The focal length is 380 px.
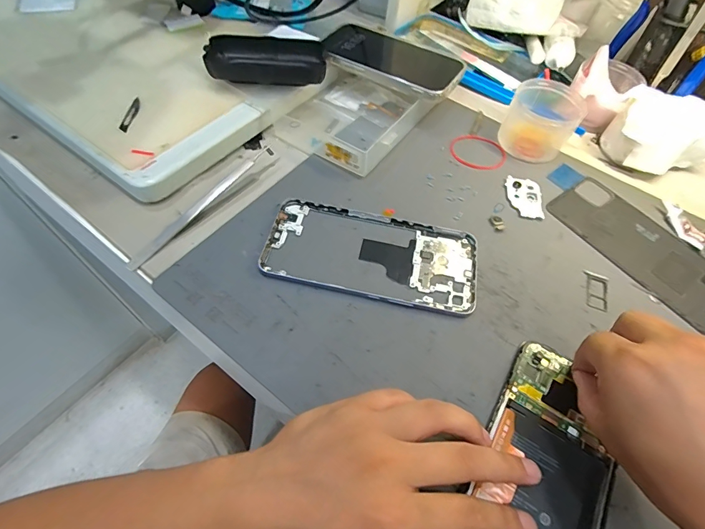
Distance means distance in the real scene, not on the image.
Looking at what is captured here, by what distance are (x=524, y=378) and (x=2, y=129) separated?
19.67 inches

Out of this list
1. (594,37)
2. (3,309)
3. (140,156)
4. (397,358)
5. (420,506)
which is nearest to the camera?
(420,506)

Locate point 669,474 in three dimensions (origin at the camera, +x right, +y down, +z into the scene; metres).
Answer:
(0.131, 0.087, 0.156)

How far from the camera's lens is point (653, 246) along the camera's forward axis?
319mm

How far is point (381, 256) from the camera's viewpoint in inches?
11.69

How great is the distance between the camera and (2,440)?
0.836 metres

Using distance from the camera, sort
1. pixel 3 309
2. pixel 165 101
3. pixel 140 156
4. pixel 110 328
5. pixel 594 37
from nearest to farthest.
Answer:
pixel 140 156 < pixel 165 101 < pixel 594 37 < pixel 3 309 < pixel 110 328

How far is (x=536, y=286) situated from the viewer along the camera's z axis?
0.294m

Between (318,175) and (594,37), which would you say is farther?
(594,37)

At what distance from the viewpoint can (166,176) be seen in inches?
12.06

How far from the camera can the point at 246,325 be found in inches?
10.14

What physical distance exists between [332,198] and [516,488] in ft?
0.786

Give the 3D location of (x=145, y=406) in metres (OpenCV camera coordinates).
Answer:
(-0.554, 0.379, 1.007)

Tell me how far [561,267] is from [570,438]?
0.134 meters

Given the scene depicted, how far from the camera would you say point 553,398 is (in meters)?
0.239

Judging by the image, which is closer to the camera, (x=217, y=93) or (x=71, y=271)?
(x=217, y=93)

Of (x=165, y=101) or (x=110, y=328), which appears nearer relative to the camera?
(x=165, y=101)

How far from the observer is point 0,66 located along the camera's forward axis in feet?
1.185

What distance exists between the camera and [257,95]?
361 mm

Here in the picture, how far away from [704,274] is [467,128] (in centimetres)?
23.9

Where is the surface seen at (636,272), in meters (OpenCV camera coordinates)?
(0.229, 0.007, 0.304)

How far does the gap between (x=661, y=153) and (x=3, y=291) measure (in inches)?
39.60

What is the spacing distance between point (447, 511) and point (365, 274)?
15.9cm
